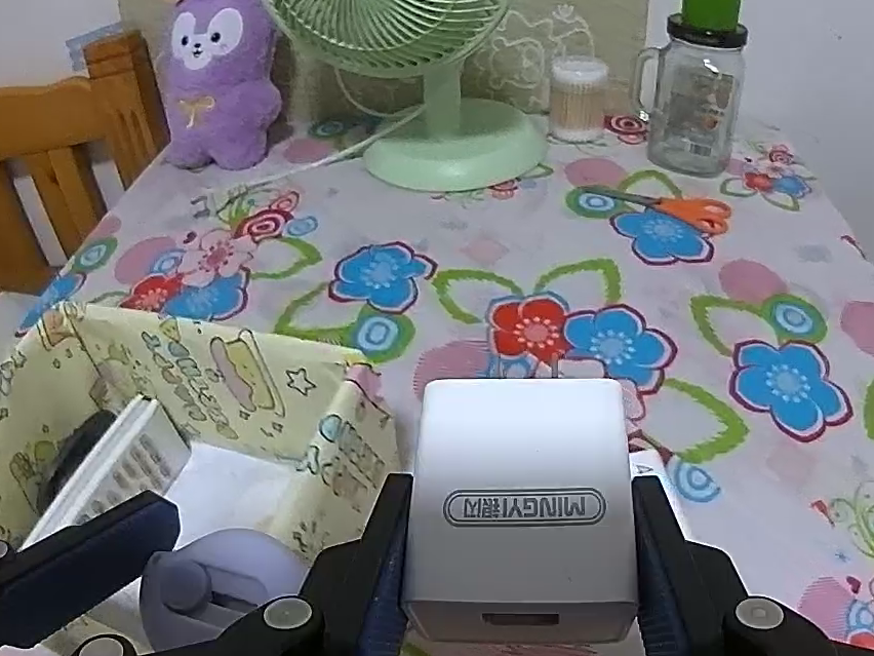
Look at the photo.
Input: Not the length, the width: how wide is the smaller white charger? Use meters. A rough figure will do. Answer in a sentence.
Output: The span of the smaller white charger from edge to edge is 0.04 metres.
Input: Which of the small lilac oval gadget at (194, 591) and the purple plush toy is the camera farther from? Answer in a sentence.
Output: Looking at the small lilac oval gadget at (194, 591) and the purple plush toy, the one further back is the purple plush toy.
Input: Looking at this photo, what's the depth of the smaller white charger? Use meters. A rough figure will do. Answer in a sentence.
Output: The smaller white charger has a depth from the camera of 0.10 metres.
